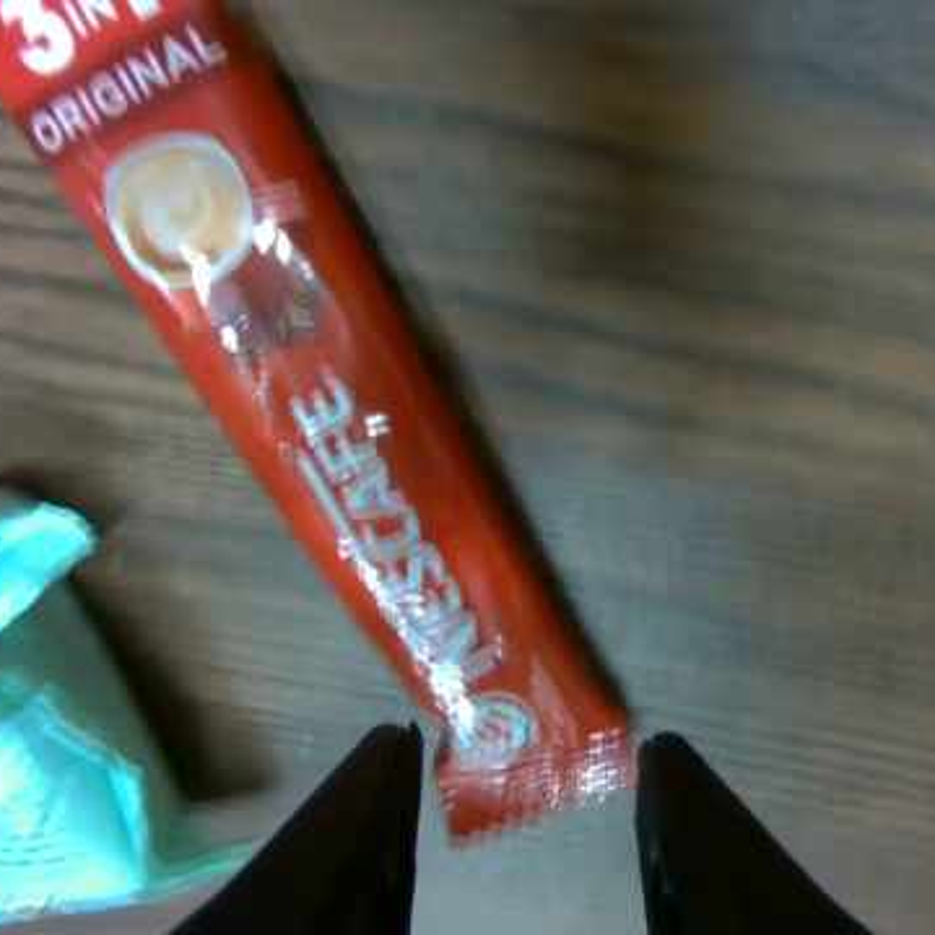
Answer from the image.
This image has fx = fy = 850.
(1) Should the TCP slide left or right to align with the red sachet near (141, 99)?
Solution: Easy: left.
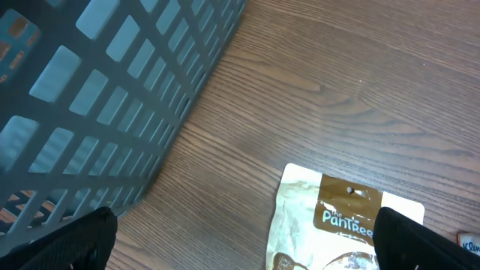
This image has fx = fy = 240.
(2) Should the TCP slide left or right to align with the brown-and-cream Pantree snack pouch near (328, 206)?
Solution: Easy: right.
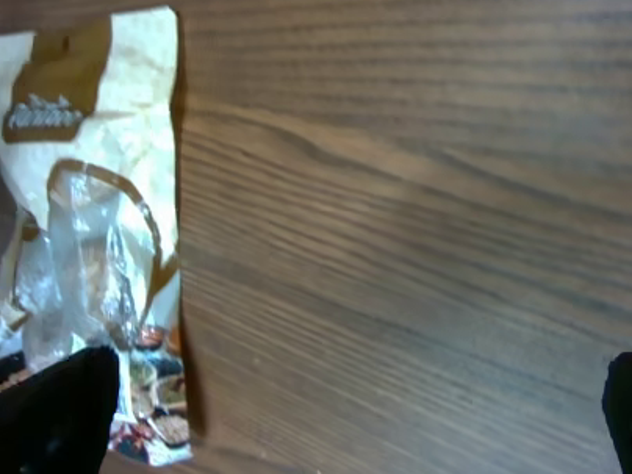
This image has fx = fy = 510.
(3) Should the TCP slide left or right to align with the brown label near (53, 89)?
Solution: Easy: left.
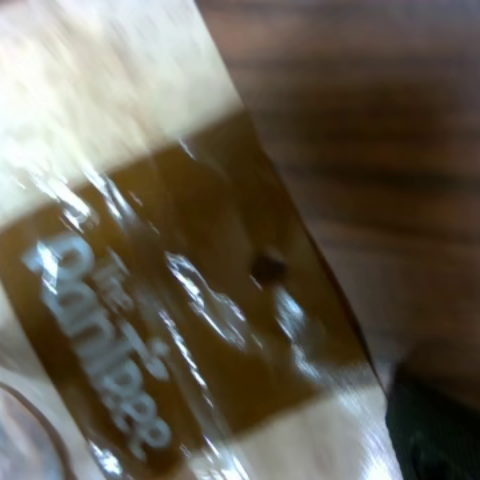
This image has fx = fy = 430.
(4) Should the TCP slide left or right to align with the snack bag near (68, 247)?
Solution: Easy: left.
